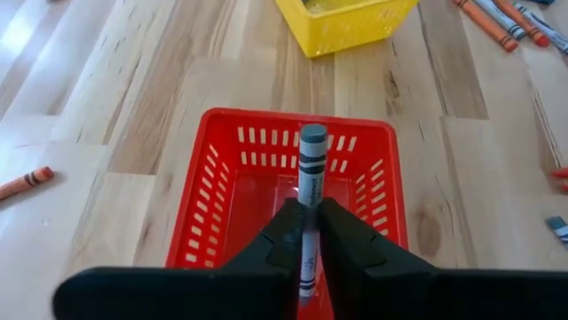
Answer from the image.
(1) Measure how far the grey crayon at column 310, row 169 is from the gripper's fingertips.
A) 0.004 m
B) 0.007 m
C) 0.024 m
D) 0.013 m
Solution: C) 0.024 m
